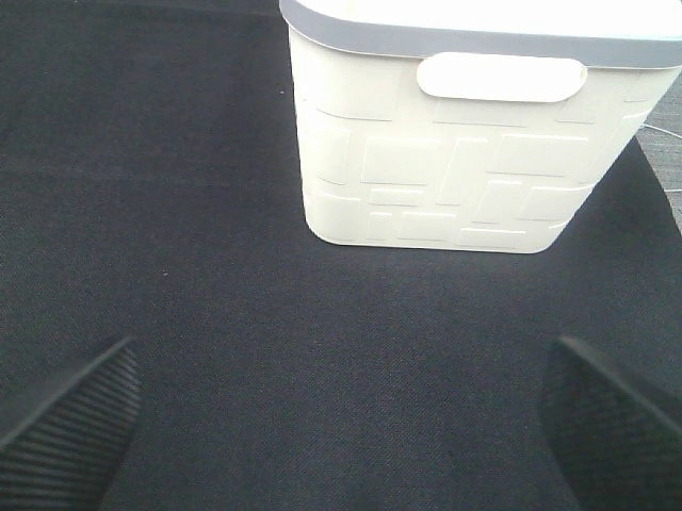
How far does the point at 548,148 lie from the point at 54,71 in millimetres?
468

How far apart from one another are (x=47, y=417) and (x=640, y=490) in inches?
3.53

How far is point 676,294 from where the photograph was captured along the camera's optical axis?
406 mm

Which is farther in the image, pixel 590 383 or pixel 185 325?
pixel 185 325

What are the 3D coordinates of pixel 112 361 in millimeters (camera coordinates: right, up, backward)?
(-41, -22, -96)

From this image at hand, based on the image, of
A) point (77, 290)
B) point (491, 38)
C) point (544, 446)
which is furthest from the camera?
point (77, 290)

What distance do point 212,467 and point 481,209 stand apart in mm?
241

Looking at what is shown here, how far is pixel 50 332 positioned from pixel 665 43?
15.78 inches

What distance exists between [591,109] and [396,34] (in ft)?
0.401

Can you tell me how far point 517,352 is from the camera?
0.369 m

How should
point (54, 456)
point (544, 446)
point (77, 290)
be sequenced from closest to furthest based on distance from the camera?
point (54, 456) < point (544, 446) < point (77, 290)

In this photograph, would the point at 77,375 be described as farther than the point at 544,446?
No

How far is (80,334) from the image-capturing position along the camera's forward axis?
360mm

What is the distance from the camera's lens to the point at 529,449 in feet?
1.079

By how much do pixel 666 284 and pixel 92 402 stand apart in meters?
0.433

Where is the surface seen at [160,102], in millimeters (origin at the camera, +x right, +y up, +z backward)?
(-172, 128, -510)

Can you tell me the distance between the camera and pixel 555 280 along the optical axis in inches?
16.08

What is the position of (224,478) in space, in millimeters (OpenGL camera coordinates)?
(-67, -139, -310)

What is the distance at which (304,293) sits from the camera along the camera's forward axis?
15.33 inches

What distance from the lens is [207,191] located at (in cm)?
44.5

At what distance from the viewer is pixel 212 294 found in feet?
1.261

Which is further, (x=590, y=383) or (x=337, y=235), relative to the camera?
(x=337, y=235)

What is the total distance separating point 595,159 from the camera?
1.101ft
